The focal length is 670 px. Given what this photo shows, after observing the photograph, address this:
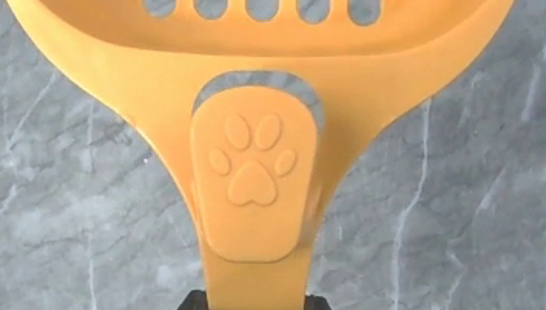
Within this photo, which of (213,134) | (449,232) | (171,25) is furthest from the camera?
(449,232)

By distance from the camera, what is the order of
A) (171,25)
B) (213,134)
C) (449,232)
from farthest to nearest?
(449,232), (171,25), (213,134)

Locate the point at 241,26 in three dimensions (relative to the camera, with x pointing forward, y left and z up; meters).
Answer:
(0.138, 0.006, 0.025)

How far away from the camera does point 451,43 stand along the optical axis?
0.392 ft

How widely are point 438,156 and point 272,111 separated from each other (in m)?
0.212

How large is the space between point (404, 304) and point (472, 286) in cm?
3.2

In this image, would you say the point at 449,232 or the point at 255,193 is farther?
the point at 449,232

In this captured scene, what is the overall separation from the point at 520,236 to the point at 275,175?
0.736 feet

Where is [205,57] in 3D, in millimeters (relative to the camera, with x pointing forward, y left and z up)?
(119, 12, 17)

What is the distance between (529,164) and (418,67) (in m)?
0.204

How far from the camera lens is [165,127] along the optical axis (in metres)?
0.119

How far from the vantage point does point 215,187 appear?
0.109 m

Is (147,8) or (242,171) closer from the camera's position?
(242,171)

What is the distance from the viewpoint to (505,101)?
0.305 meters

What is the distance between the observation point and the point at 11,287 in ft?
1.026

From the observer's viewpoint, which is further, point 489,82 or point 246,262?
point 489,82

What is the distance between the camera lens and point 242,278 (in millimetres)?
118

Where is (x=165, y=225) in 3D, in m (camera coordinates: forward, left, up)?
(0.310, 0.050, -0.033)

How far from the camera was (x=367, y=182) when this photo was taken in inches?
12.04

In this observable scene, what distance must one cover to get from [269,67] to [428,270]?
208mm

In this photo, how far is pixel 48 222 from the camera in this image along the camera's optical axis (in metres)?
0.314

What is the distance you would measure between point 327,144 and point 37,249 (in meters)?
0.233

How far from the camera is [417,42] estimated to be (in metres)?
0.122
